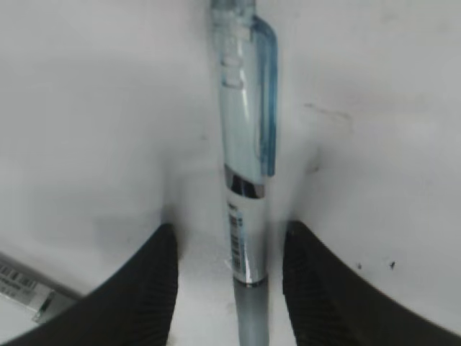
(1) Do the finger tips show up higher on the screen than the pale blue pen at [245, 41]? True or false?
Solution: False.
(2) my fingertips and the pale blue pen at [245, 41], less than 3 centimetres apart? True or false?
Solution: False.
